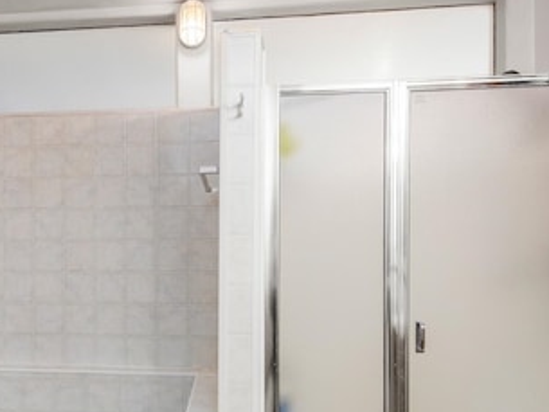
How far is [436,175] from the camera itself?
2046 mm

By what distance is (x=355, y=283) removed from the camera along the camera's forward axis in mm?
1995

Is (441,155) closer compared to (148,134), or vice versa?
(441,155)

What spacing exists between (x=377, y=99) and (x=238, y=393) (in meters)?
1.08

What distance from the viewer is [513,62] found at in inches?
115

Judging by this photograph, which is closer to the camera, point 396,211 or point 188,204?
point 396,211

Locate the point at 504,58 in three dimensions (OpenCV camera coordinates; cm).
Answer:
(103, -68, 295)

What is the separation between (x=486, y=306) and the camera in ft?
6.68

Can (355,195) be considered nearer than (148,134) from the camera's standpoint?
Yes

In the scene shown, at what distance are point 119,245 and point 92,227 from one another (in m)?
0.17

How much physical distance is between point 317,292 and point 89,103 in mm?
1661

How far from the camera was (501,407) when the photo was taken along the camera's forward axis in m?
2.03

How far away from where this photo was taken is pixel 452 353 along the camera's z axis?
2.02m

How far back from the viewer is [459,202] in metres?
2.05

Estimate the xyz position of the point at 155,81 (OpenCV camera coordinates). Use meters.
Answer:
(-0.62, -0.64, 2.92)

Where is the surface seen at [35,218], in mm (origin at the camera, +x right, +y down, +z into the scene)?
(-1231, 61, 2747)

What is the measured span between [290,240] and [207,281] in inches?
35.7

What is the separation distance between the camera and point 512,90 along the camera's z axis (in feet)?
6.79

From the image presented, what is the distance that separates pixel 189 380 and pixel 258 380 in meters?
0.94

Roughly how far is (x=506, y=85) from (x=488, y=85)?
5 cm

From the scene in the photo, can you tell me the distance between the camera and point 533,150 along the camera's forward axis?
2.07 meters
